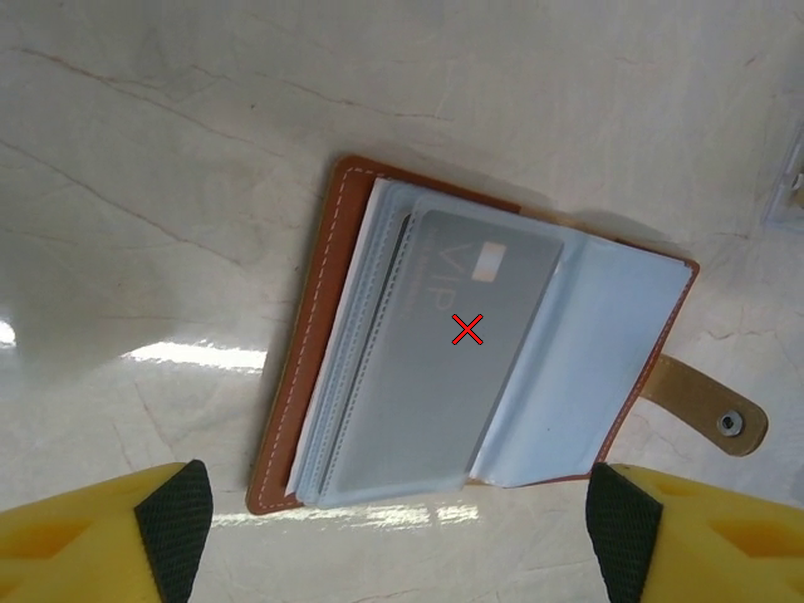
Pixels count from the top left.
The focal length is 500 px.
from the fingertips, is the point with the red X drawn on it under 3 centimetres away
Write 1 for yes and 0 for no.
0
